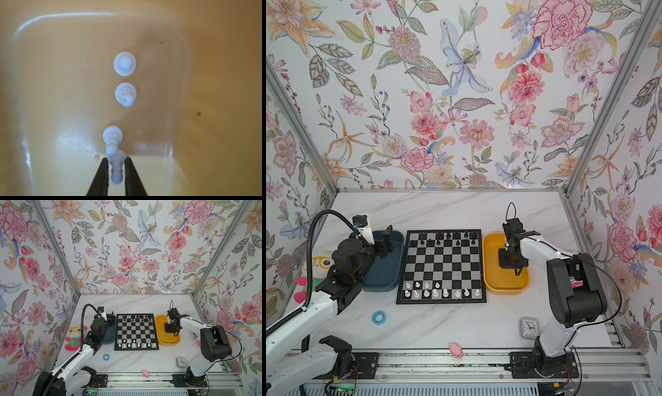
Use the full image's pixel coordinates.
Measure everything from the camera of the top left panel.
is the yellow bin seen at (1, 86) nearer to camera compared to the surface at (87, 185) yes
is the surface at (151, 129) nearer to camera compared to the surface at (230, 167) no
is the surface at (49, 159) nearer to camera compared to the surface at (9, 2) no
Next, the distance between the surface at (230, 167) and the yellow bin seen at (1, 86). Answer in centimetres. about 15.1 cm
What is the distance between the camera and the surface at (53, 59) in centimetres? about 8.4 cm
